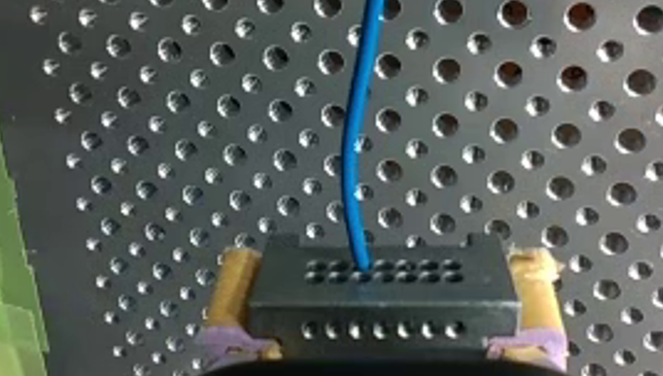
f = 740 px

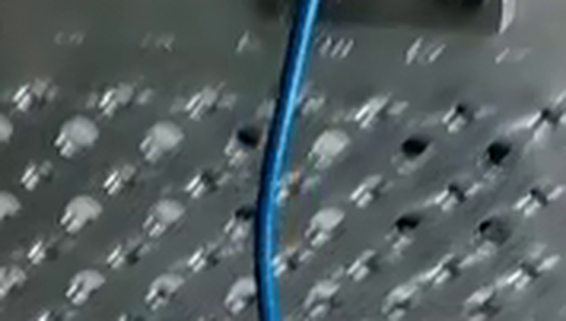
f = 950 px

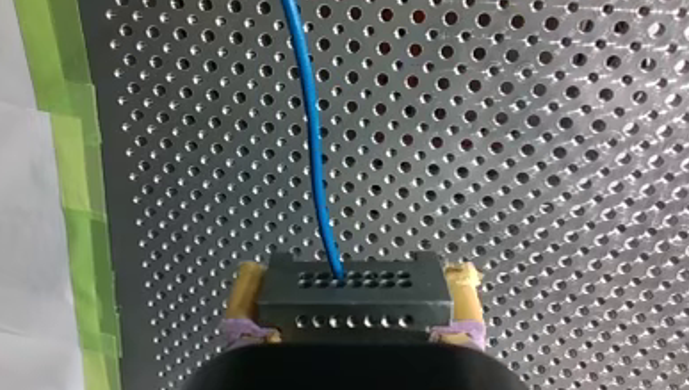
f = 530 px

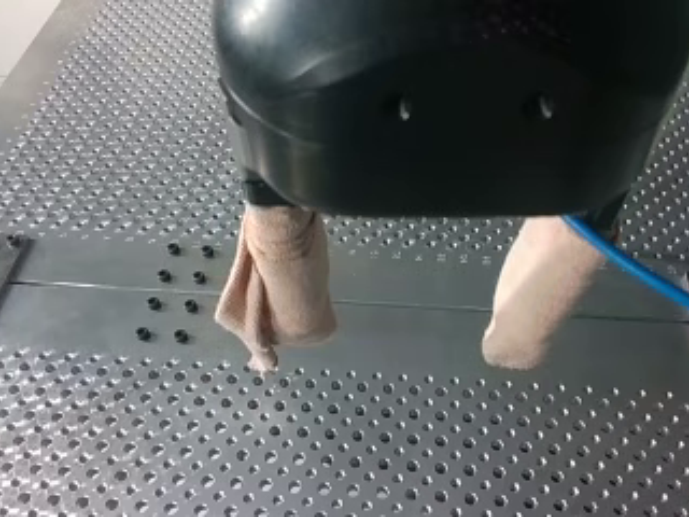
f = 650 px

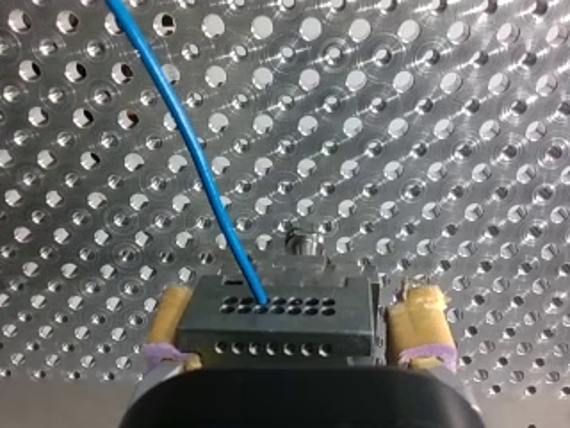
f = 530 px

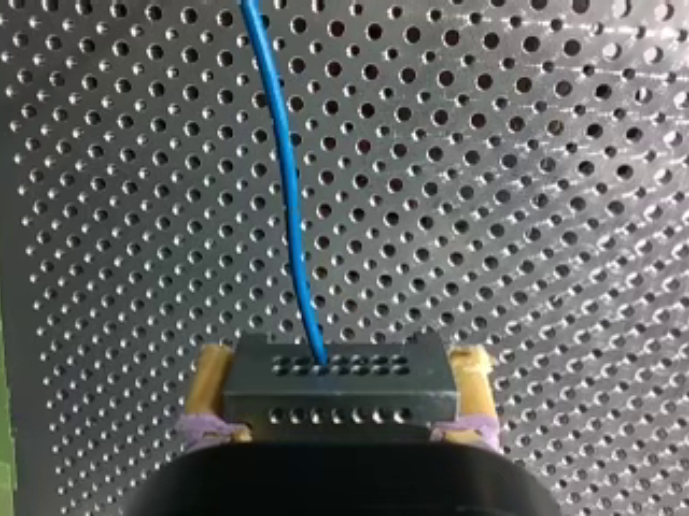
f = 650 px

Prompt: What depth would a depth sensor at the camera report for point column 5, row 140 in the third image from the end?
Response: 69.4 centimetres

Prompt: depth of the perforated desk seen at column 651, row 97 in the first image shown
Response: 22.8 centimetres

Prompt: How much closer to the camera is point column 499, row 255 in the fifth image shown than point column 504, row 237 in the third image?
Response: 12.3 centimetres

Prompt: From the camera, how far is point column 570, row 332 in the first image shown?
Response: 28.0 centimetres

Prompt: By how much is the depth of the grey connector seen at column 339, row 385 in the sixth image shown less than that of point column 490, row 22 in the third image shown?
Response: 21.6 centimetres

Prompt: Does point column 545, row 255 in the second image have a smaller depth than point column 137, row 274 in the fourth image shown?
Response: yep

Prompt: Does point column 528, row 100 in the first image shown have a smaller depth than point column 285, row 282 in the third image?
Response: nope

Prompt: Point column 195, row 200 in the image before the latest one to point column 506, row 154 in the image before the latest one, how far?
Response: 14.5 centimetres

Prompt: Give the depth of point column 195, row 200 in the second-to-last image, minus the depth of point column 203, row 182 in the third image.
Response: -15.6 centimetres

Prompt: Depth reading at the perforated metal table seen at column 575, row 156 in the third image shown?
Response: 35.4 centimetres

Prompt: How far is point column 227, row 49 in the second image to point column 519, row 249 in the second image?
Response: 8.5 centimetres

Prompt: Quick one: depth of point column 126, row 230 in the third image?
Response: 44.6 centimetres

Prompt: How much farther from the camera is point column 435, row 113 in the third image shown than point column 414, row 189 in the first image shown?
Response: 9.3 centimetres

